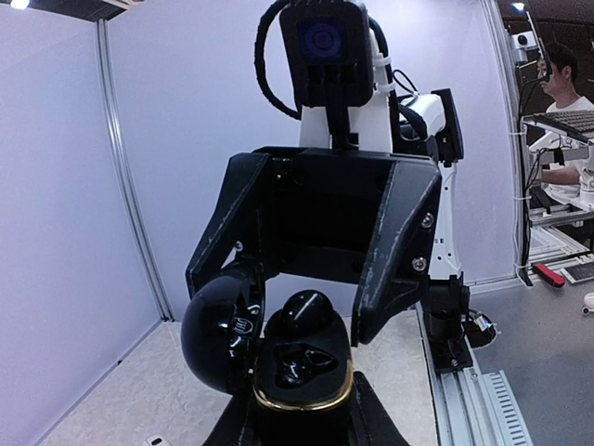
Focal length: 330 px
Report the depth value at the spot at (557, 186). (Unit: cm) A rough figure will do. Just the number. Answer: 116
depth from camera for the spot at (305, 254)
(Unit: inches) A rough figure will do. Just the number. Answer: 6
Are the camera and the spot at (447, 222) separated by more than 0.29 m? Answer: yes
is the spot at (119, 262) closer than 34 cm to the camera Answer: no
